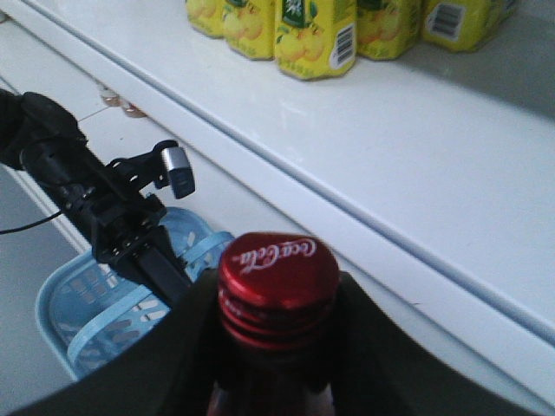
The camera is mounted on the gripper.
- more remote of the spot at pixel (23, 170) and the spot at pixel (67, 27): spot at pixel (67, 27)
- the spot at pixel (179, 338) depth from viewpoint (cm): 8.0
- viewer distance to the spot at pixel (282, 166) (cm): 30.3
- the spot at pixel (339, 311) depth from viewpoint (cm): 9.7
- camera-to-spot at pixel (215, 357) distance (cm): 9.9
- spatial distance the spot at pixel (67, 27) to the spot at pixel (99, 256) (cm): 27.7
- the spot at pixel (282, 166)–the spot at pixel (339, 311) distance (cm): 21.1
